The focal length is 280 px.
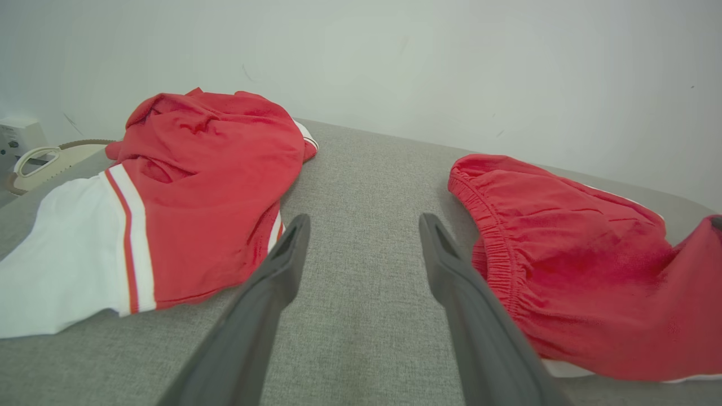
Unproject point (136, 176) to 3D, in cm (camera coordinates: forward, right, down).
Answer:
(20.7, -16.7, -1.3)

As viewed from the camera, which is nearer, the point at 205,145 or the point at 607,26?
the point at 205,145

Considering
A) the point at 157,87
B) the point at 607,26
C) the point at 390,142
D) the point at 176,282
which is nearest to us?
the point at 176,282

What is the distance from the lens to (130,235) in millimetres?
162

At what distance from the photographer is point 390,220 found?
24.3 centimetres

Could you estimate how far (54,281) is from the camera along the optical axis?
158 mm

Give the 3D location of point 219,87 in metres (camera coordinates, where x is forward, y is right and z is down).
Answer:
(0.589, -0.294, -0.228)

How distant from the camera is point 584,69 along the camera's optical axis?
1.775 feet

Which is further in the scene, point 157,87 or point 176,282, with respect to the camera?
point 157,87

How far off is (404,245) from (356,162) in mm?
132

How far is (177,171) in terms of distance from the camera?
0.741 ft

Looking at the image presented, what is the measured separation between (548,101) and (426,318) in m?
0.606

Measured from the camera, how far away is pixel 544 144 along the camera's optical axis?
62.5cm

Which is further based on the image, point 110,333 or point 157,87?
point 157,87

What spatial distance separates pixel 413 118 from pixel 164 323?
0.563m

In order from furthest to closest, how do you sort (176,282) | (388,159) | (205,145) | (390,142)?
(390,142) > (388,159) > (205,145) > (176,282)

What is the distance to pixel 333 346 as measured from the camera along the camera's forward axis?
0.159 meters

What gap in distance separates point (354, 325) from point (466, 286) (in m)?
0.117

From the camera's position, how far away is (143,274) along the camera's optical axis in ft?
0.472

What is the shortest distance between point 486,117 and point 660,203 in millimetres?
328

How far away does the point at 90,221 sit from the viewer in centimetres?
18.4

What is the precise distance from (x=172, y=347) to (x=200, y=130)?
0.633ft

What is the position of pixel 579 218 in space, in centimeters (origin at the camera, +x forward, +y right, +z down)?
(20.0, 16.4, 1.8)
